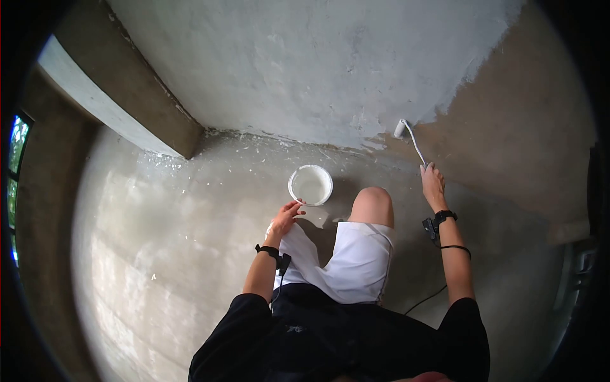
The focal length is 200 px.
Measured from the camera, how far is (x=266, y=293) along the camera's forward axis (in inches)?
16.44

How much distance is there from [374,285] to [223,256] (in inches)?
28.47

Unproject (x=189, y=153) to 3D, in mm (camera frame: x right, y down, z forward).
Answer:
(-706, -227, 1012)

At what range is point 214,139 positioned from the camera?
105.9 cm

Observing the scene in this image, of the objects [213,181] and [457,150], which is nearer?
[457,150]

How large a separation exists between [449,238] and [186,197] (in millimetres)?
1184

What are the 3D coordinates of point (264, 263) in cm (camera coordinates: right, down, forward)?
(-11.2, 19.6, 49.7)

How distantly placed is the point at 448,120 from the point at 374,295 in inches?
24.90

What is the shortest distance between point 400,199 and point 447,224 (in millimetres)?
567

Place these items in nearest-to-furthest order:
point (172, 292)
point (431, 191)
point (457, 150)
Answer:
point (431, 191) → point (457, 150) → point (172, 292)

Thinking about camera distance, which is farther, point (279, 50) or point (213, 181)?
point (213, 181)

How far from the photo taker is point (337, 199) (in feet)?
3.233

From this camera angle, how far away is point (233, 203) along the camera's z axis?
37.59 inches

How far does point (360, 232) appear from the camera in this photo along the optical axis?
456 millimetres

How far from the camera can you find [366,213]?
1.493 feet

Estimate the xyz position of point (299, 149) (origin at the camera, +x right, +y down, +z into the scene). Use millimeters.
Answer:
(-36, -219, 1020)

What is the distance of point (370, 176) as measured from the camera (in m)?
1.013

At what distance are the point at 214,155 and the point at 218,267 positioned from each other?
61.5 cm

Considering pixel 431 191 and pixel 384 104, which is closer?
pixel 431 191

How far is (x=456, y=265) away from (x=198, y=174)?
1199 mm

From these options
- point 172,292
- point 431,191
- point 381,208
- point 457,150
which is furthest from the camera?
point 172,292

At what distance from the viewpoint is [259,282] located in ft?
1.423

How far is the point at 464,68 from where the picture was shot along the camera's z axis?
308 mm
